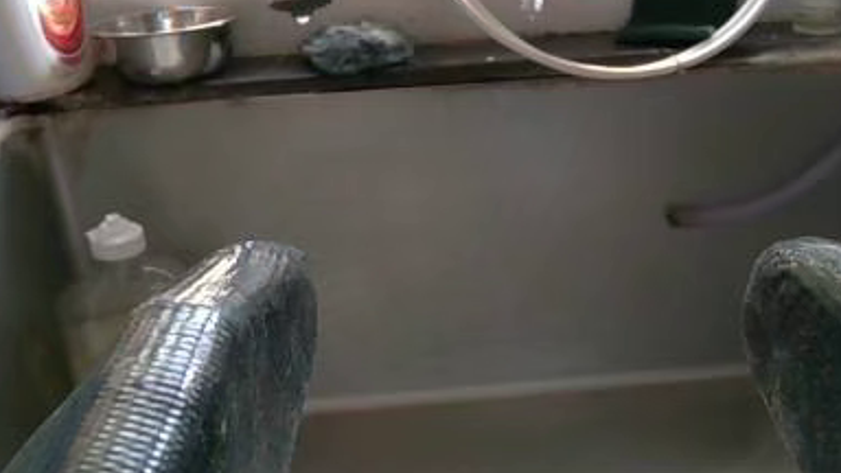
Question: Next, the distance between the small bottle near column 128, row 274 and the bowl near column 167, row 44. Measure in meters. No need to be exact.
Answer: That's roughly 0.14 meters.

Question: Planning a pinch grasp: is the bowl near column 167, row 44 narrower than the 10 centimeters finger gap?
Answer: Yes.

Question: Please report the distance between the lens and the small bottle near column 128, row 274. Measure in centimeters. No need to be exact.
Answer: 50 centimeters or so.

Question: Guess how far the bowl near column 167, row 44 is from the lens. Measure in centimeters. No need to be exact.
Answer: It's 51 centimeters away.

